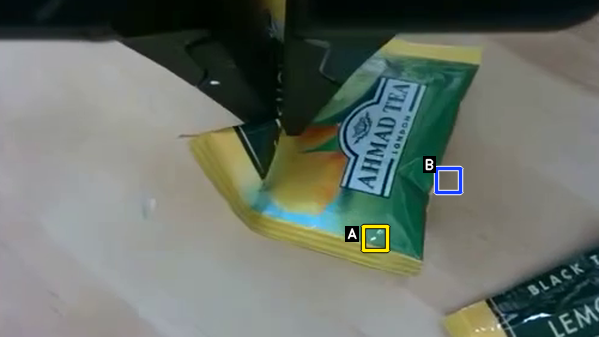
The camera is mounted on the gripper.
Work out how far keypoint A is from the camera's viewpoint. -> about 94 millimetres
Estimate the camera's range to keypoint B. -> about 98 millimetres
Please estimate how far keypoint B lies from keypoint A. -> about 24 millimetres
